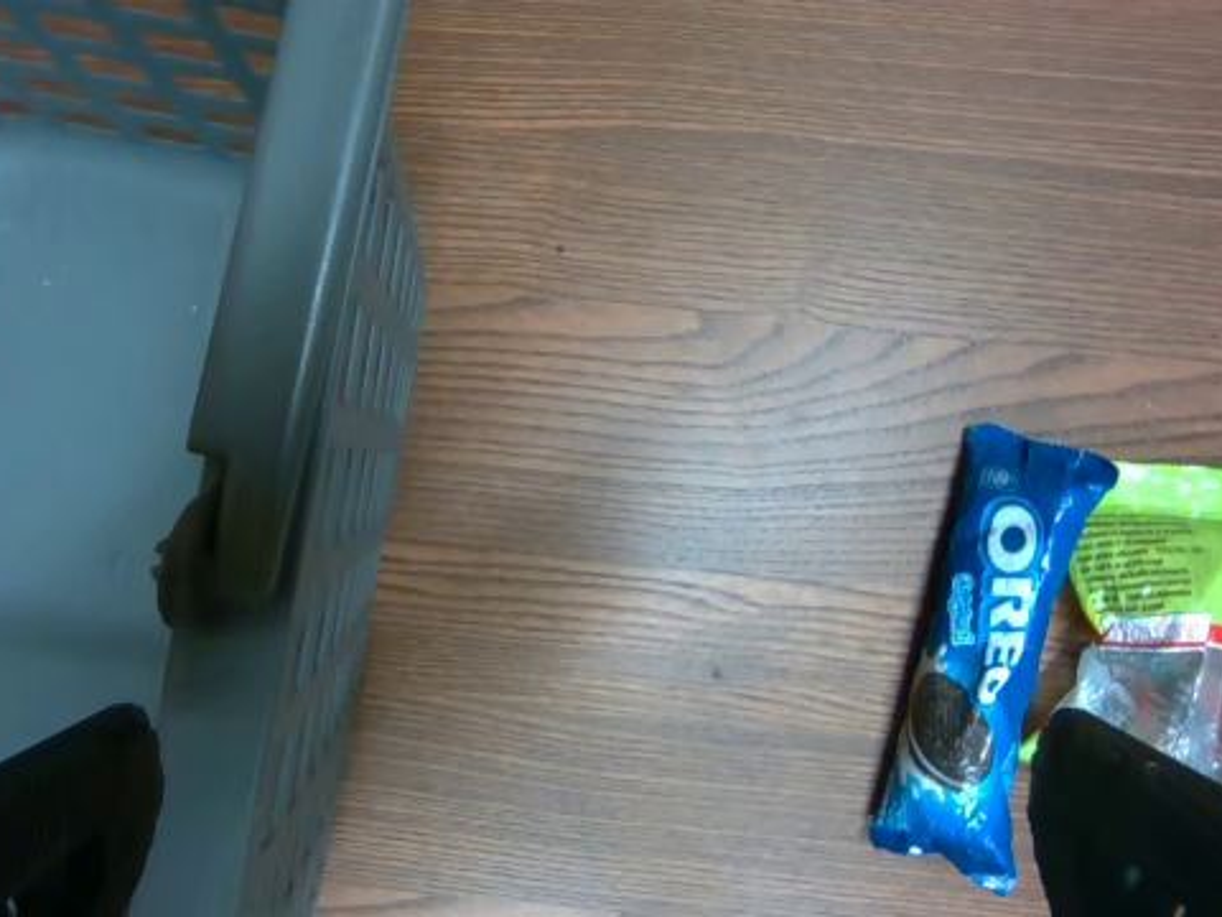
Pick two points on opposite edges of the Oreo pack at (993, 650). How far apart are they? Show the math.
True span: about 18.8 cm
Opposite edges: (942, 854), (1045, 444)
Span in the image = sqrt((1045 - 942)^2 + (854 - 444)^2) = 423 px
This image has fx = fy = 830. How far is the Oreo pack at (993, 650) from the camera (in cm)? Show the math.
Depth = focal length * true span / span in the image = 830 * 18.8 / 423 = 36.9 cm
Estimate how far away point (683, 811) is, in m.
0.39
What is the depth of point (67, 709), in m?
0.38
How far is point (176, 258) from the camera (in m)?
0.38
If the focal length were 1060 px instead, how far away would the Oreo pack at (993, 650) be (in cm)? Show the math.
Depth = focal length * true span / span in the image = 1060 * 18.8 / 423 = 47.1 cm
